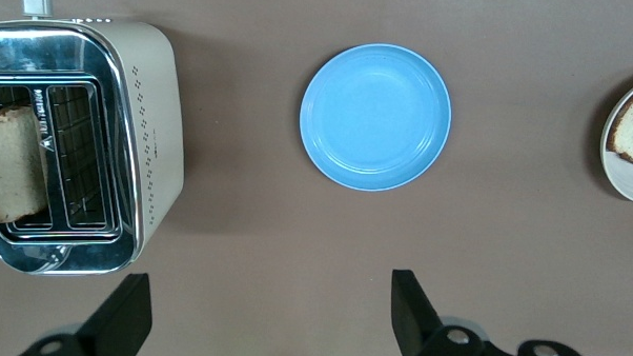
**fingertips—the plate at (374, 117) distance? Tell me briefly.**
About 40.9 cm from the plate at (374, 117).

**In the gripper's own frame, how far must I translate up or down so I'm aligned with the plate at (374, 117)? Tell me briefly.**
The gripper should go 4.1 cm up.

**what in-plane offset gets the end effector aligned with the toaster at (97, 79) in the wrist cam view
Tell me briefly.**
I'd say 16.8 cm to the left and 8.7 cm up.

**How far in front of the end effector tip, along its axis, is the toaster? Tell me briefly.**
19.9 cm ahead.

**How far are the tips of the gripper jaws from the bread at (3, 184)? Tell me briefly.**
Around 31.4 cm, I'd say.

